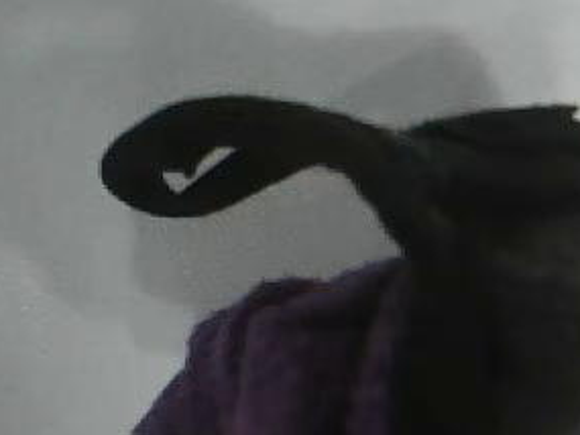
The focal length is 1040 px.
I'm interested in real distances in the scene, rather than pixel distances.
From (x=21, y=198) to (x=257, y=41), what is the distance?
0.163ft

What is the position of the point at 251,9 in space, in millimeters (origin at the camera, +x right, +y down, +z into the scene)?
(-6, -33, 168)

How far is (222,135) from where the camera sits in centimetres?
16.8

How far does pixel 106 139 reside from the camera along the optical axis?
177 mm

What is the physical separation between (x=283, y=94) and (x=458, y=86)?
0.091 feet

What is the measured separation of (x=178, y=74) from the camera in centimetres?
17.2

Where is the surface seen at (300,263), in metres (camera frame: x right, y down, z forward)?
(0.002, 0.008, 0.173)

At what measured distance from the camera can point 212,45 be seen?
17.0 centimetres

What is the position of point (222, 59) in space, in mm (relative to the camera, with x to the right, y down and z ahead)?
(-11, -25, 170)

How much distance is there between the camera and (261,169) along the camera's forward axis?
0.559 feet

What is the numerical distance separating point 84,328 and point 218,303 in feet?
0.083

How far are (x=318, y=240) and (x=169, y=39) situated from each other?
0.040 metres

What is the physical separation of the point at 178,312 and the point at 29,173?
34 millimetres

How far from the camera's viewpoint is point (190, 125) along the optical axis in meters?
0.171

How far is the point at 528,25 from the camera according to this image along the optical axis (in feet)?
0.523

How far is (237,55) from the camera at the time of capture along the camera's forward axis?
0.556ft

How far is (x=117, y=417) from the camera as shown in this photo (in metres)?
0.185
